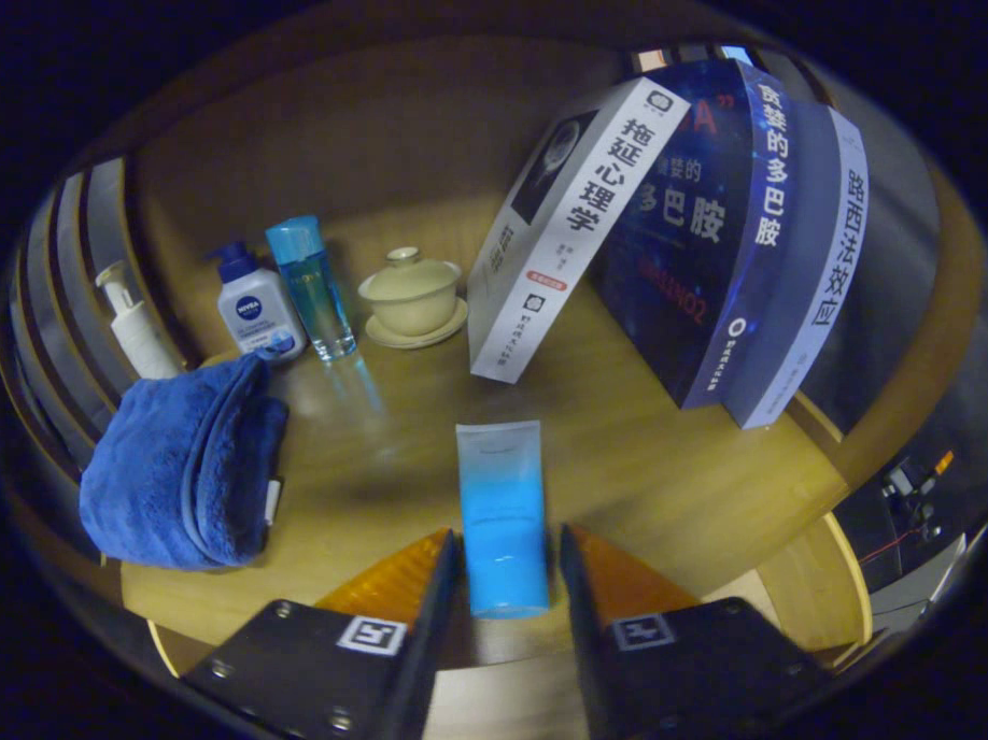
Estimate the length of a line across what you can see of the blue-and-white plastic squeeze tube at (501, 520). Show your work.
Physical size ≈ 3.4 cm
Edges: (462, 523), (544, 517)
Size in the image = √((544 - 462)² + (523 - 517)²) = 82 px
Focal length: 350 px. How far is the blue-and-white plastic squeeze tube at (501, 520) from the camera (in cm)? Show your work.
Depth = focal length × physical size / size in the image = 350 × 3.4 / 82 = 14.5 cm
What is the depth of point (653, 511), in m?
0.16
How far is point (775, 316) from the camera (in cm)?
14.6
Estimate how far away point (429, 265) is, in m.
0.24
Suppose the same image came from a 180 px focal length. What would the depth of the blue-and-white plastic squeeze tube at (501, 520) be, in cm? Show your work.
Depth = focal length × physical size / size in the image = 180 × 3.4 / 82 = 7.5 cm
